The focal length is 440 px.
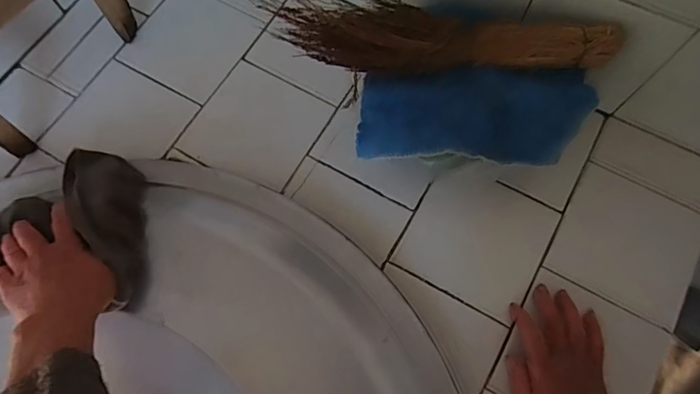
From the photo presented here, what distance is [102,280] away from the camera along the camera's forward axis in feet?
1.28

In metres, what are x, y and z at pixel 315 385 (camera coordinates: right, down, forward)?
(-0.033, 0.179, 0.415)

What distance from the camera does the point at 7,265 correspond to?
41.4 centimetres

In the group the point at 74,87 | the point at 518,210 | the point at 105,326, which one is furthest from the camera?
the point at 74,87

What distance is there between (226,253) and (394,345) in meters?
0.20

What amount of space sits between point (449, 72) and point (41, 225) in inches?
17.50

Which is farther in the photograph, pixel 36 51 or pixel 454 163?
pixel 36 51

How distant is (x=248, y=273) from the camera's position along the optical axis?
1.510ft

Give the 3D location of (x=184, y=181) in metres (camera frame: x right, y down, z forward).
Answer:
(-0.193, -0.018, 0.517)

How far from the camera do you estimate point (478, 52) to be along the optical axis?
461 millimetres

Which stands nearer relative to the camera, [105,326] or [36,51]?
[105,326]

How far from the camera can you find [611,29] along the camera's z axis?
1.473 ft

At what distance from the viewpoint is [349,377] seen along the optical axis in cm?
42.5

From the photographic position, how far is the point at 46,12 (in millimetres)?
610

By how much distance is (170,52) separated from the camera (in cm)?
62.4

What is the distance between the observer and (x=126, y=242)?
0.42 meters

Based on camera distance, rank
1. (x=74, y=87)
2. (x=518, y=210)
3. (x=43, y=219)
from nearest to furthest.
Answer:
(x=43, y=219) → (x=518, y=210) → (x=74, y=87)

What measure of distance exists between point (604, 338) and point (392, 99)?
340mm

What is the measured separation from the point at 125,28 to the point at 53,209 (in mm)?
269

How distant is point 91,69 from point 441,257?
1.724 ft

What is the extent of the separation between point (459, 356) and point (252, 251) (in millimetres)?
245

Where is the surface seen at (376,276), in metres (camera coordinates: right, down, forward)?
(0.028, 0.086, 0.474)

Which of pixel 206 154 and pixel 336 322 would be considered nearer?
pixel 336 322
